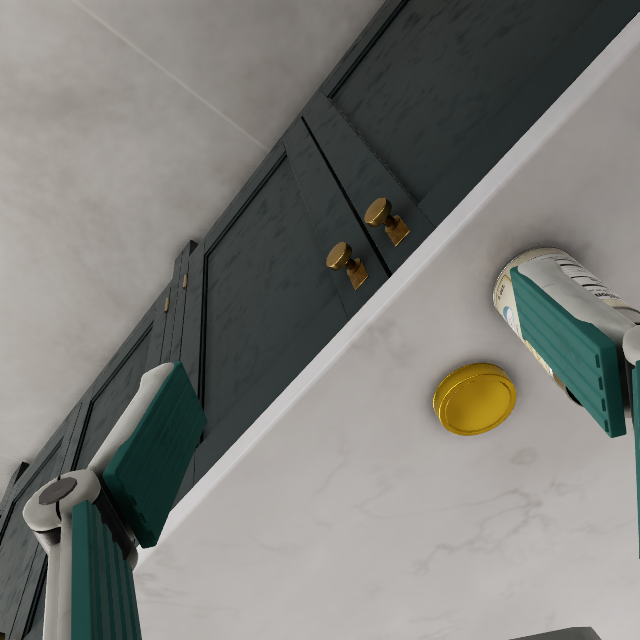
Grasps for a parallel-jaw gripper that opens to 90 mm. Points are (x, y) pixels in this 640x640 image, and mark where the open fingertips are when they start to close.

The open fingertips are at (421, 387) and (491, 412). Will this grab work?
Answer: No

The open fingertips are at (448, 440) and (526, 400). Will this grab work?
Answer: No

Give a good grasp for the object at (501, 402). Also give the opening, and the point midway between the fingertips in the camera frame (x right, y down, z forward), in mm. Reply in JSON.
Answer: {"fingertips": [[433, 418], [513, 375]], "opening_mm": 90, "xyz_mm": [155, 78, 570]}

